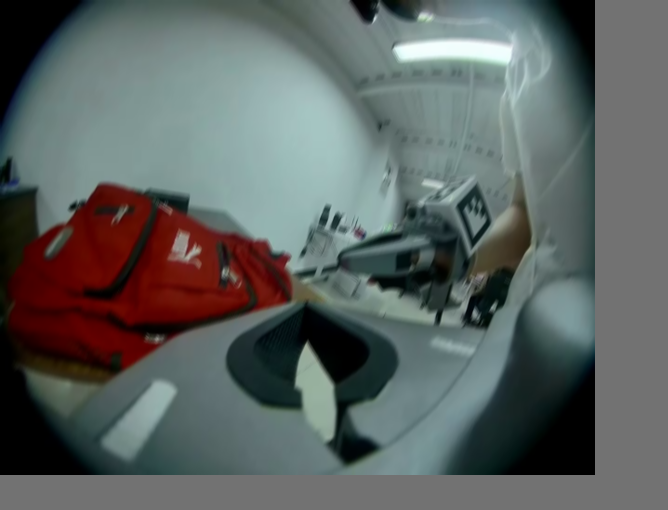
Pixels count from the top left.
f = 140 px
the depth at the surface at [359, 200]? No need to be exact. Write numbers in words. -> two hundred twelve centimetres
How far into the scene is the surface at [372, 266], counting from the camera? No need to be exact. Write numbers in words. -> fourteen centimetres
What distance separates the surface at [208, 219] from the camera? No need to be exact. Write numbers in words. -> sixty-four centimetres
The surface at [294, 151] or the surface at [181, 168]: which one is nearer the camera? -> the surface at [181, 168]
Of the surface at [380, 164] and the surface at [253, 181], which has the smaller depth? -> the surface at [253, 181]
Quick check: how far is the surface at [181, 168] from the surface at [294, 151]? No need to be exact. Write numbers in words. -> eighty-eight centimetres
